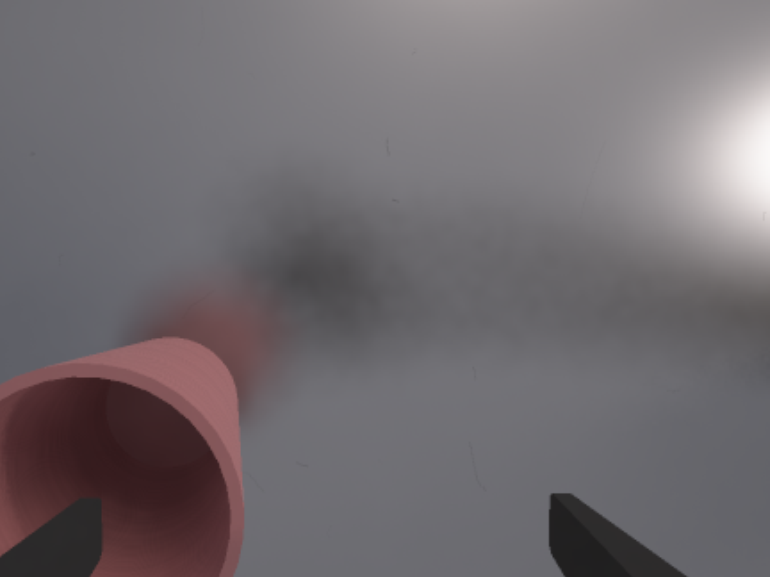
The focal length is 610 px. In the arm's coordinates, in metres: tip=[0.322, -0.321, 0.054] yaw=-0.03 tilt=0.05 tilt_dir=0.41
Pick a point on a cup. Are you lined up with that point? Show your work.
Cup: pixel (113, 460)
Spot straight below the gripper: (314, 386)
Error right in the picture ~ -0.070 m
Error up in the picture ~ -0.021 m
Picture right, in the arm's axes = (cos(yaw), sin(yaw)) = (cos(-0.03), sin(-0.03)) = (1.000, -0.030)
Picture up, in the arm's axes = (-sin(yaw), cos(yaw)) = (0.030, 1.000)
Move = error right * picture right + error up * picture up = -0.070 * (1.000, -0.030) + (-0.021) * (0.030, 1.000) = (-0.071, -0.019) m
New position = tip + move = (0.322, -0.321) + (-0.071, -0.019) = (0.251, -0.340) m
Length of the move = sqrt((-0.071)**2 + (-0.019)**2) = 0.073 m
Lined up (within 0.02 m)? 0.073 >= 0.02, so no
